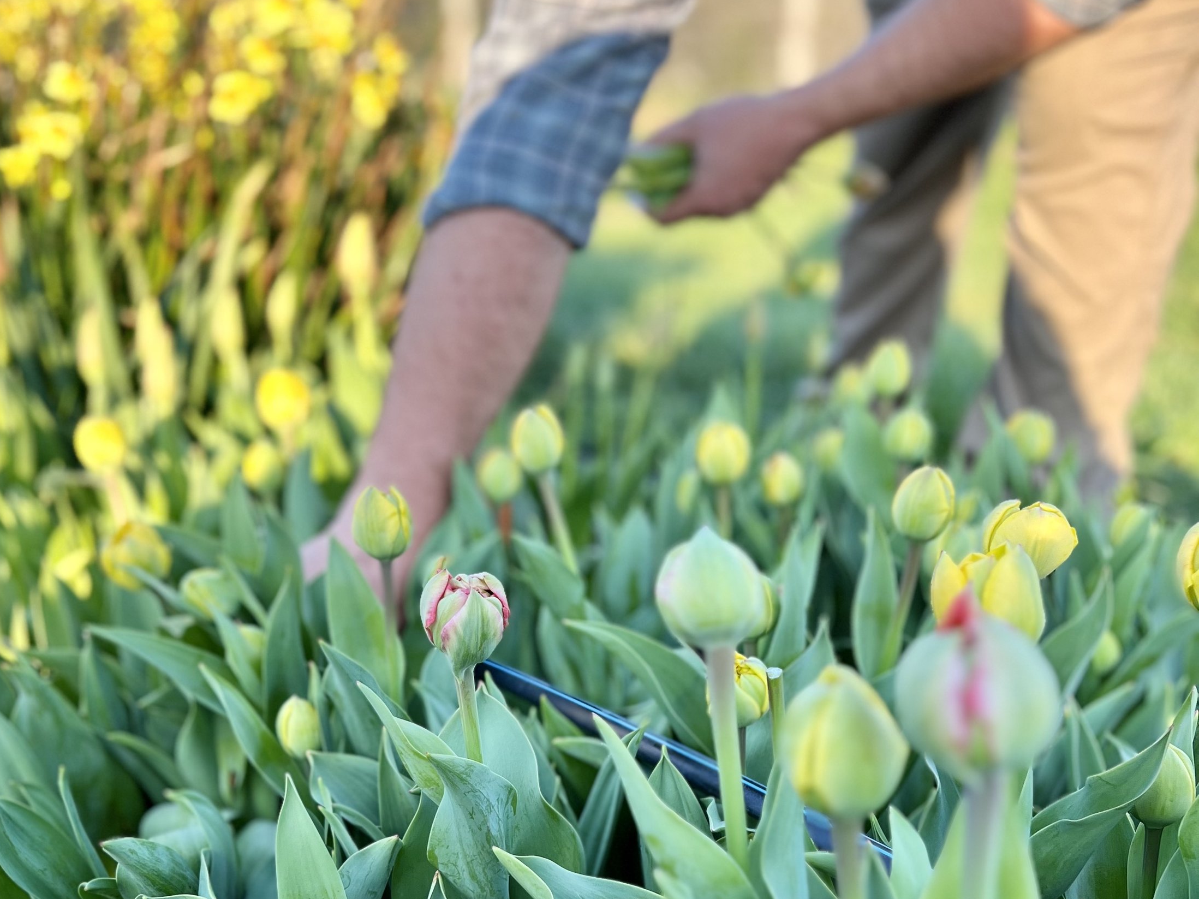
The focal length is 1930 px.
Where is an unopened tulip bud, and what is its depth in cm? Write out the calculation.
Pixel: (977, 694)
Edge pixels: (932, 634), (1030, 765)
Size in pixels = √((1030 - 932)² + (765 - 634)²) = 164 px
Real size ≈ 5.3 cm
Distance = focal length · real size / size in pixels = 1930 · 5.3 / 164 = 62.4 cm
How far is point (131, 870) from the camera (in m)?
1.00
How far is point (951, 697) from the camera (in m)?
0.62
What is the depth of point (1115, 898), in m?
0.98
